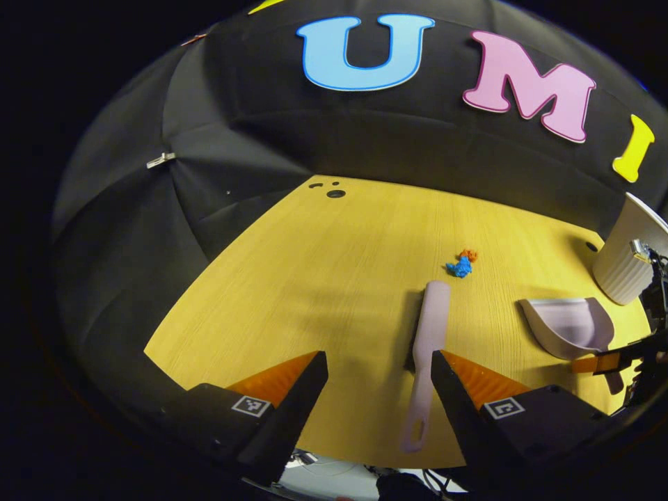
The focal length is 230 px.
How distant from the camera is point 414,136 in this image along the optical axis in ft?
1.55

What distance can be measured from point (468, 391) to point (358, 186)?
655 mm

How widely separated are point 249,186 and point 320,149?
27.1cm

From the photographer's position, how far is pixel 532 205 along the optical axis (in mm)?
475

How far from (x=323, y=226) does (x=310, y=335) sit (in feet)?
0.92

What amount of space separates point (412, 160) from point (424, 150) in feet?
0.16

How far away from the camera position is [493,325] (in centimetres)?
25.4

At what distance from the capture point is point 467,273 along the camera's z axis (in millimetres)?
336

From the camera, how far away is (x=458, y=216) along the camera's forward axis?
19.14 inches

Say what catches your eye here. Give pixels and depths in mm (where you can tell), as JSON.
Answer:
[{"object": "pale broom", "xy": [429, 334]}, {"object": "dustpan", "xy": [568, 325]}, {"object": "orange scrap", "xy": [468, 253], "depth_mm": 372}, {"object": "bin", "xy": [622, 268]}, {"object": "yellow table", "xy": [307, 278], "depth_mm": 372}]

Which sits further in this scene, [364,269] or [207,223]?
[207,223]

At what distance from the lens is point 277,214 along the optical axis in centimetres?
54.4

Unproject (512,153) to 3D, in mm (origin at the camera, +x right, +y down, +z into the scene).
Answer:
(450, -304, 391)

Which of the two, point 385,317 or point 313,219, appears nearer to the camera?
point 385,317

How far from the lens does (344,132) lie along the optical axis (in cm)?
52.4

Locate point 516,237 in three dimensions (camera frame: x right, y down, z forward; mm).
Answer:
(439, -40, 407)

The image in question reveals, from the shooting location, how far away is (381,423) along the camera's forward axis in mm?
174

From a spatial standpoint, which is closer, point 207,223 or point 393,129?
point 393,129
